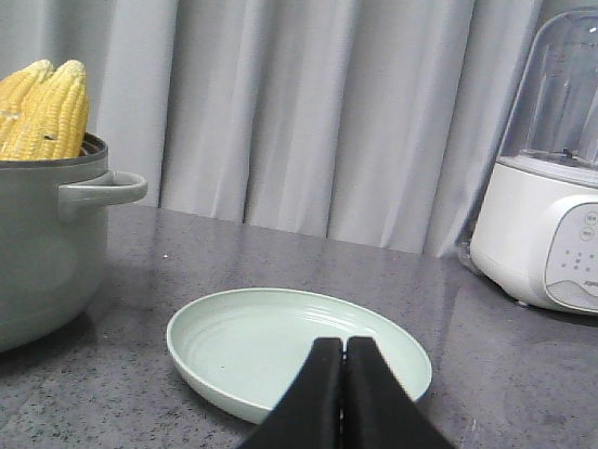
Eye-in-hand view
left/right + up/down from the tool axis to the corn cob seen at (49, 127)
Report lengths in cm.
Left: 21.5 centimetres, up: 0.8 centimetres.
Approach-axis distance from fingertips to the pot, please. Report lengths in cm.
22.4 centimetres.
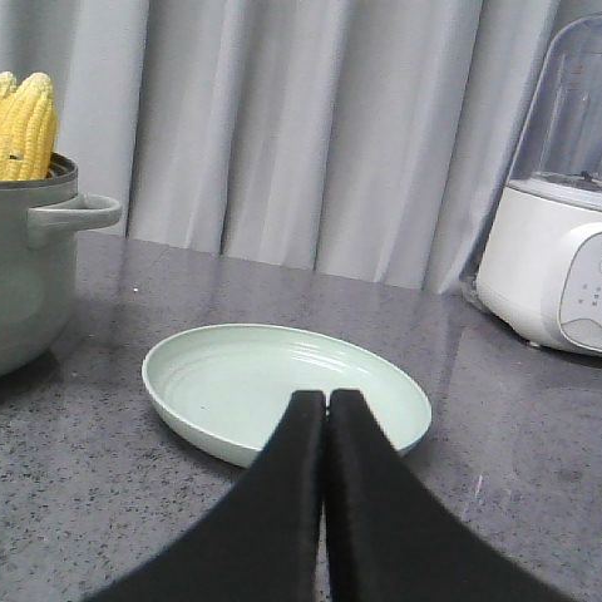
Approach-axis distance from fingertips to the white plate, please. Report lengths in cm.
29.6 centimetres.
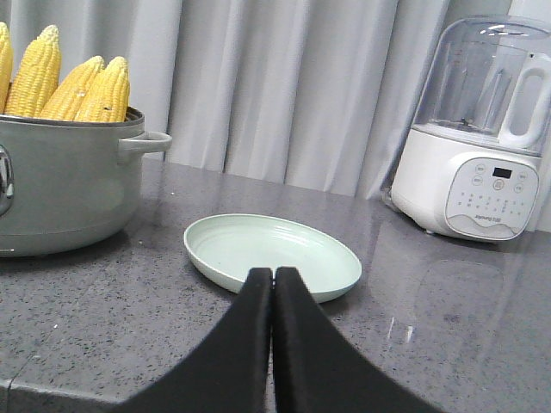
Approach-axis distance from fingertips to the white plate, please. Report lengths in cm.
34.9 centimetres.
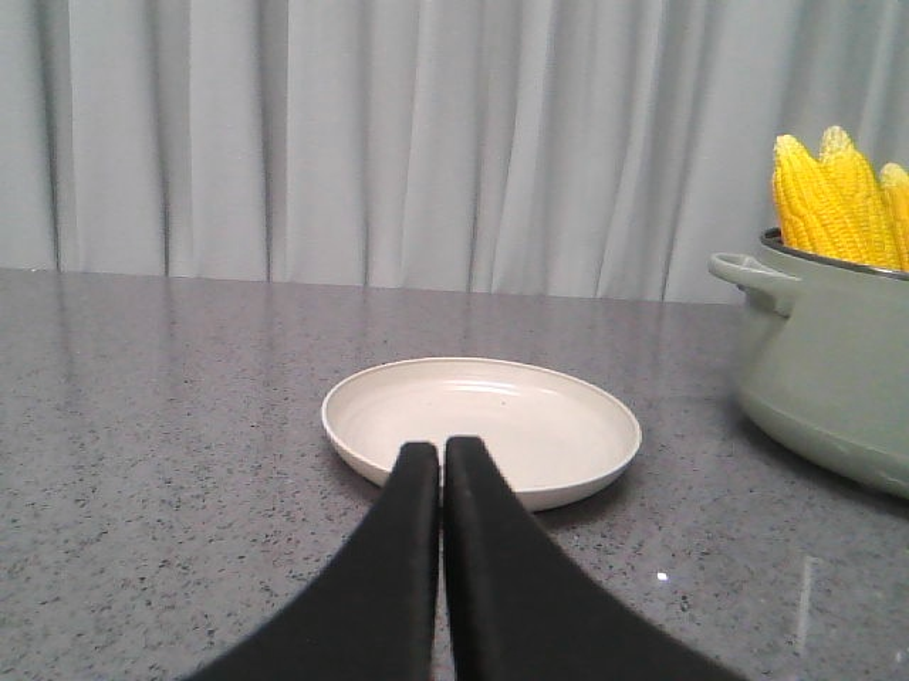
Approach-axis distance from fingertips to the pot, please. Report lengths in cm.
26.4 centimetres.
